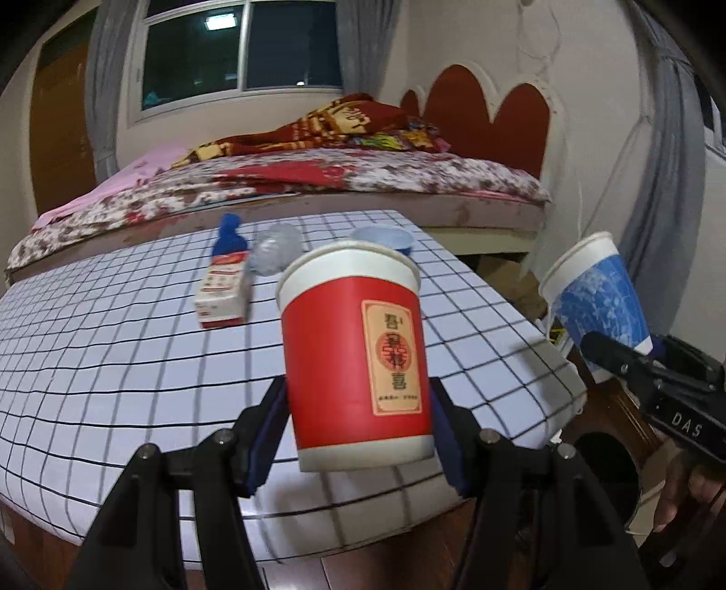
the spot at pixel <343, 90> depth from viewpoint = 156 cm
d(the spot at pixel <169, 220>, the spot at pixel <561, 134>) = 127 cm
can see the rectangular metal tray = false
small red-and-white carton position in the image = <225, 291>
the red paper cup vs the spot at pixel <369, 537> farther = the spot at pixel <369, 537>
pixel of the bed = <318, 182>
